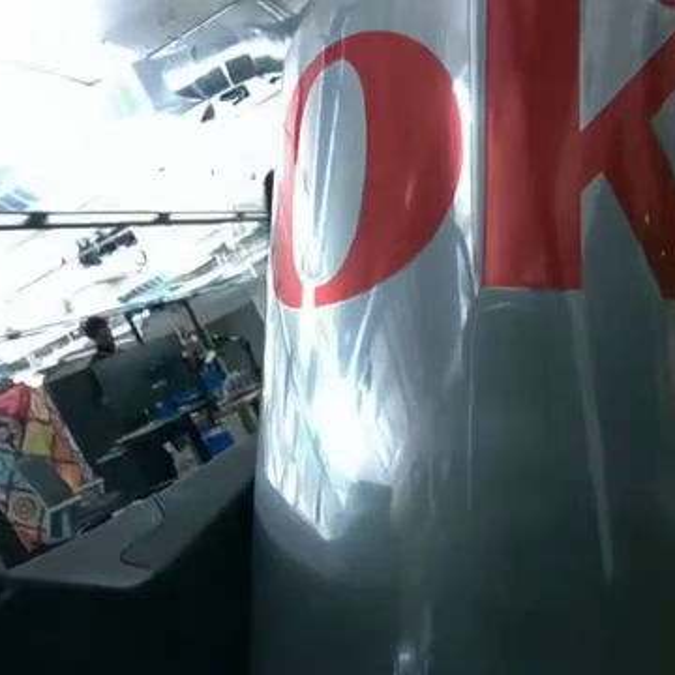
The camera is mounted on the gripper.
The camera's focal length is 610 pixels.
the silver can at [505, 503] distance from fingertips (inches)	2
